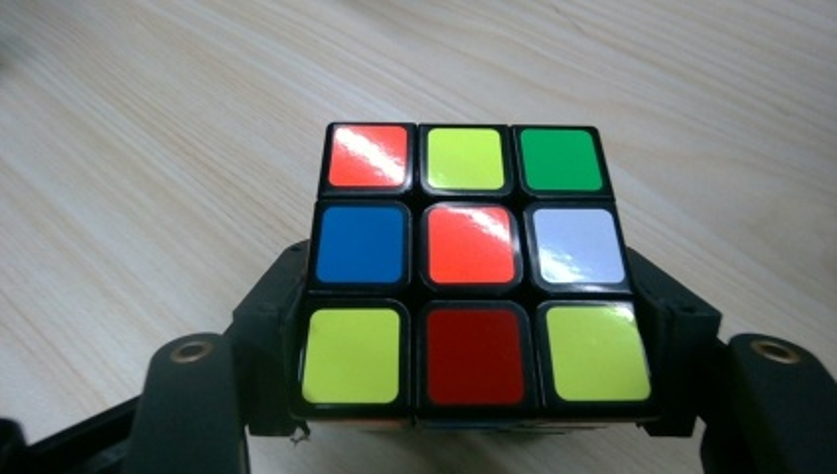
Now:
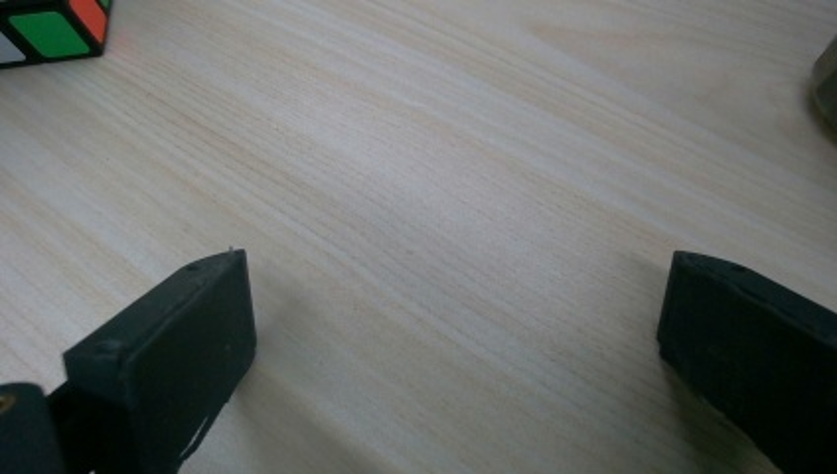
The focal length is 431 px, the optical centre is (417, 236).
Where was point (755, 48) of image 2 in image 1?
[805, 176]
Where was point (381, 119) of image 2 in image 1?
hidden
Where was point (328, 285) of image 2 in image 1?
hidden
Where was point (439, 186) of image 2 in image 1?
hidden
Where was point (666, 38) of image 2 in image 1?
[722, 161]
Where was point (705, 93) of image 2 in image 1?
[757, 223]
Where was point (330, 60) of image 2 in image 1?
hidden
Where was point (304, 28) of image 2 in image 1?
hidden
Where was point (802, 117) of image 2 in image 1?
out of view
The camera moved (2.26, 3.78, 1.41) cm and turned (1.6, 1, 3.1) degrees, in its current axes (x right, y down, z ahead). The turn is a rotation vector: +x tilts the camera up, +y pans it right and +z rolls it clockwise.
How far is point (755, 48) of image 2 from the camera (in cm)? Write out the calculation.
Same point in image 1: (805, 176)
Lens distortion: small
With the camera's turn undone = (805, 176) rotated by (-1.6, -1, -3.1) degrees = (787, 169)
Parallax in y = 169 − 48 = 121 px
Pixels from centre = 169 − 236 = -67 px
Depth = (focal length × move down − pixels from centre × move ahead) / parallax = (431 × 3.78 − (-67) × 1.41) / 121 = (1629.18 − (-94.47)) / 121 = 1723.65 / 121 = 14.2 cm
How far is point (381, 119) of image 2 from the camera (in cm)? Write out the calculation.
Same point in image 1: hidden, so can't triangulate
Depth ≈ 12.7 cm
